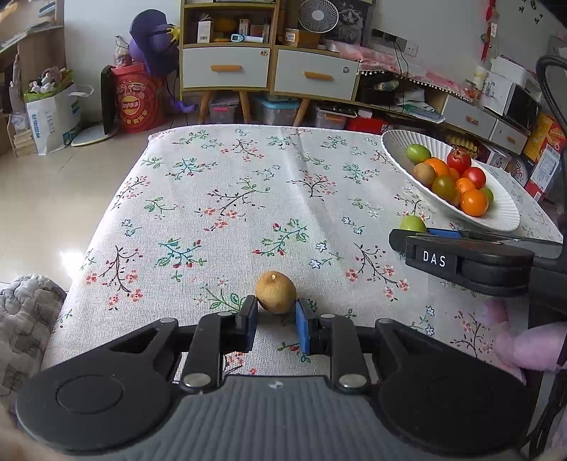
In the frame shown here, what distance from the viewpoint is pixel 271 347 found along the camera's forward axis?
0.488ft

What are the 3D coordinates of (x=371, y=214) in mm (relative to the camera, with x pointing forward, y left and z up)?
(243, -92, 28)

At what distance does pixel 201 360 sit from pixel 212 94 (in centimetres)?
121.0

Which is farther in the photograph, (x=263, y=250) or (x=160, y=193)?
(x=160, y=193)

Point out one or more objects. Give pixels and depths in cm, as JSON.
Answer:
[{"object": "brown fruit", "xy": [275, 292], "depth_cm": 15.0}]

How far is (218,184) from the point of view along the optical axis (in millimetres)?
254

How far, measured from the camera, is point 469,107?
1022 millimetres

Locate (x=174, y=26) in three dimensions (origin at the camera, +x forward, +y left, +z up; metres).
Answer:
(0.766, 0.423, 0.909)

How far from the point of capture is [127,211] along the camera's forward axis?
0.710 feet

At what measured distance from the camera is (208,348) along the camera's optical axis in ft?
0.251

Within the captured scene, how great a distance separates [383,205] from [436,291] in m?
0.110

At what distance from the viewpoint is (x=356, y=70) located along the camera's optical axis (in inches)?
36.67

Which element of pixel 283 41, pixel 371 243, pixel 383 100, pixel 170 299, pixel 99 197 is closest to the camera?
pixel 170 299

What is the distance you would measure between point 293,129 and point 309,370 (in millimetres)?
325

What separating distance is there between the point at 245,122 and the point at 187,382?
1.231 m

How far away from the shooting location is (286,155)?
30.4 cm

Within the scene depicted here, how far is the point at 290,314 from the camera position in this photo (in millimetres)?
165

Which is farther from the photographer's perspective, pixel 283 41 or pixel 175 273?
pixel 283 41
